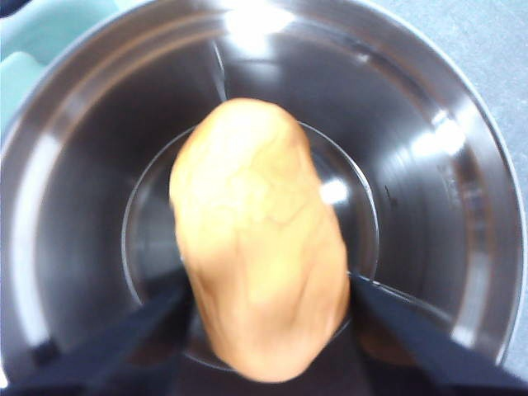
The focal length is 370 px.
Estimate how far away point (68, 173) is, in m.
0.12
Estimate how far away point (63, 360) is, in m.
0.07
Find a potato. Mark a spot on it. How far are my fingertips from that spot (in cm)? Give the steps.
Where the fingertips would meet: at (273, 286), depth ~ 12.3 cm
Potato: at (260, 239), depth ~ 9.3 cm
Ahead = object depth - fingertip depth = 9.3 - 12.3 = -3.0 cm
Right of the fingertips ~ -0.4 cm
Down from the fingertips ~ -1.9 cm
Total distance = sqrt(ahead**2 + right**2 + down**2) = sqrt((-3.0)**2 + (-0.4)**2 + (-1.9)**2) = 3.6 cm
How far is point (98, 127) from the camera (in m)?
0.12
